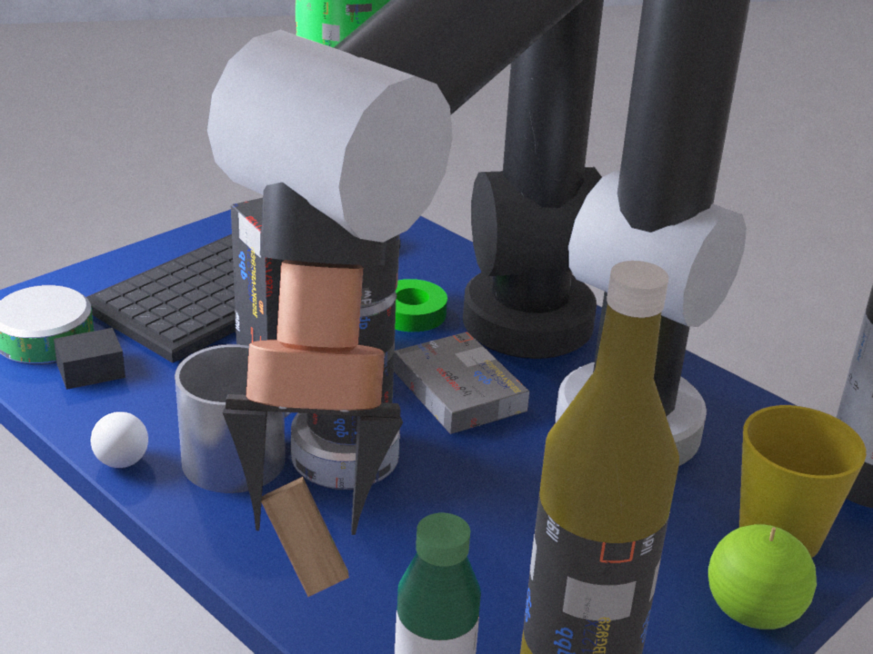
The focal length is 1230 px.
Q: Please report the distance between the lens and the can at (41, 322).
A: Somewhere near 41.9in.
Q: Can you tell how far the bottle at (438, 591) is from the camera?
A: 27.1in.
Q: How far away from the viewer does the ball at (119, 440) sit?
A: Somewhere near 36.7in.
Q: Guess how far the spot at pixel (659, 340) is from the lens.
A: Around 37.1in.
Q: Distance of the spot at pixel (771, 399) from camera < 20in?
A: No
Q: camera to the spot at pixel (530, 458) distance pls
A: 39.1in or so.
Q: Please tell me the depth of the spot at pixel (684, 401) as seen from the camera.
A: Approximately 39.8in.
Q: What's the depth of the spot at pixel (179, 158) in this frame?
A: The camera is 113.4in from the spot at pixel (179, 158).
